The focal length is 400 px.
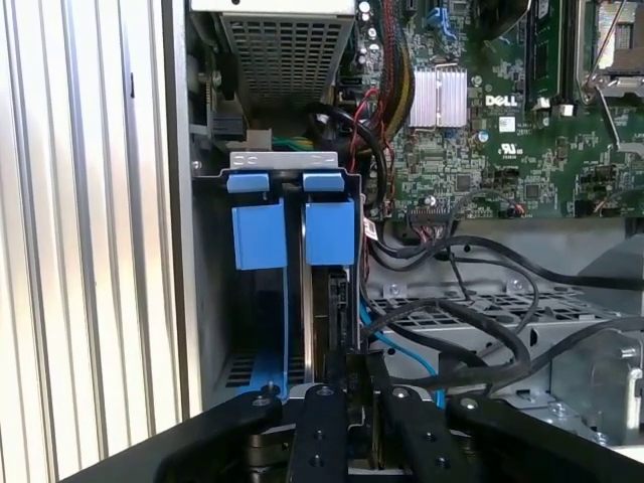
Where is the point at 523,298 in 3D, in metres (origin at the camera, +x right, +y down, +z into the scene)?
(0.156, 0.040, 0.305)

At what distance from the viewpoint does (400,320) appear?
255 mm

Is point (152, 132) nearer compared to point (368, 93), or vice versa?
point (368, 93)

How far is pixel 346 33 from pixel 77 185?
0.243 m

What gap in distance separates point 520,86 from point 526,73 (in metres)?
0.011

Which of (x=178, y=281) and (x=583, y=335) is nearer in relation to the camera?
(x=178, y=281)

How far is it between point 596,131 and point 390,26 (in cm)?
20.6

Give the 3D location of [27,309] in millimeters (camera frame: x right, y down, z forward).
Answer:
(-224, 48, 300)

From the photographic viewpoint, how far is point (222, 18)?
0.494 ft

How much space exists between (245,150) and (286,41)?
5.7 centimetres

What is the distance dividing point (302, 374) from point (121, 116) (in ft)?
0.798

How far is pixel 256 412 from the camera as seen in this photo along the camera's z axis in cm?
9.9

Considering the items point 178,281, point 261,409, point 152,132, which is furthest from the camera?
point 152,132

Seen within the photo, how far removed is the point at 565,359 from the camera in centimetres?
23.2

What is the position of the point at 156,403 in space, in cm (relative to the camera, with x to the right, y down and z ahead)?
(-13.4, 12.7, 32.1)

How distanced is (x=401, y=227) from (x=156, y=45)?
238 mm

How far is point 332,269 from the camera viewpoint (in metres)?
0.174

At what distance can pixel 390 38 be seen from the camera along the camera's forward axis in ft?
0.739

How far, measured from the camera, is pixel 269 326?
1.013 ft

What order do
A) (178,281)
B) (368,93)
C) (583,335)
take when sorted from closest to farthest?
(178,281) → (583,335) → (368,93)

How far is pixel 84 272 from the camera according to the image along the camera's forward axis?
1.003 feet

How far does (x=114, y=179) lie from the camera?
0.307 metres

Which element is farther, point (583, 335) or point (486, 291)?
point (486, 291)
